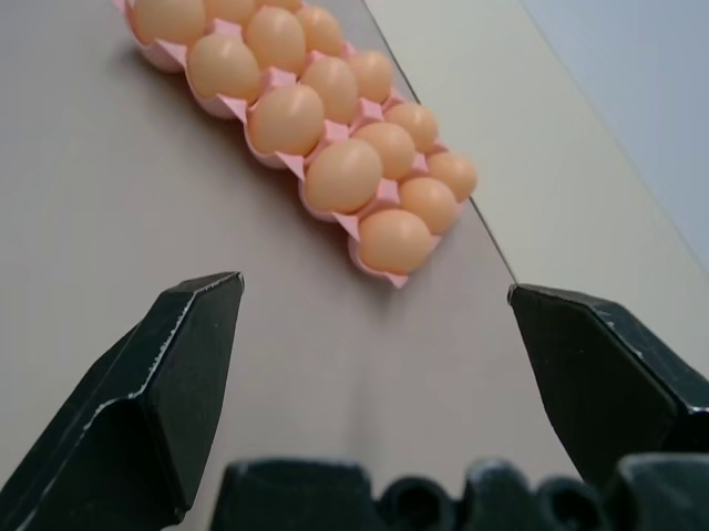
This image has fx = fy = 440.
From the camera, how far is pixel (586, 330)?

7.2 centimetres

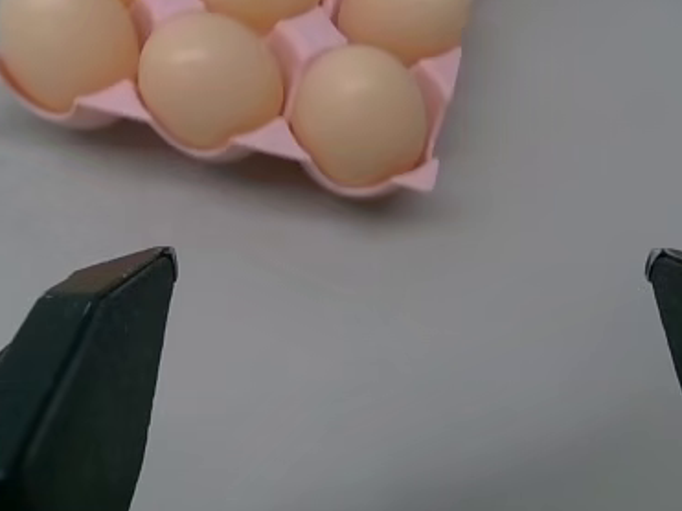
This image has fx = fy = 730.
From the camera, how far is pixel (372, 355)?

19.1 centimetres

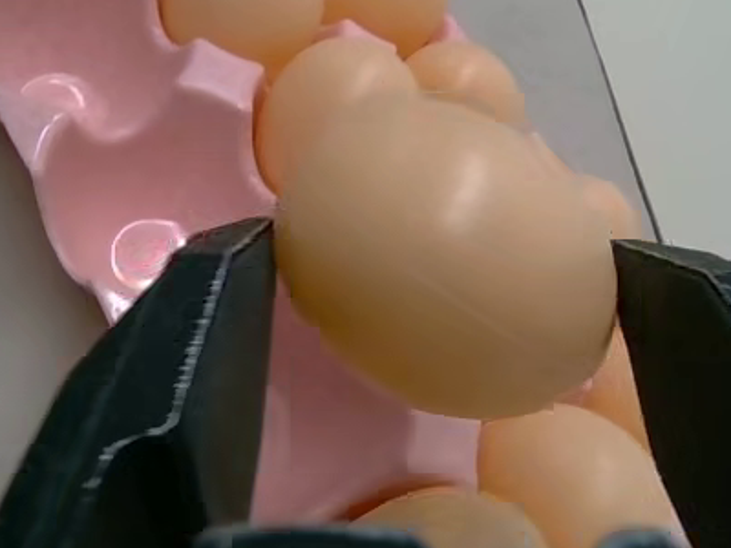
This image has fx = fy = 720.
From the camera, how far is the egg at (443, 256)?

8.5 centimetres

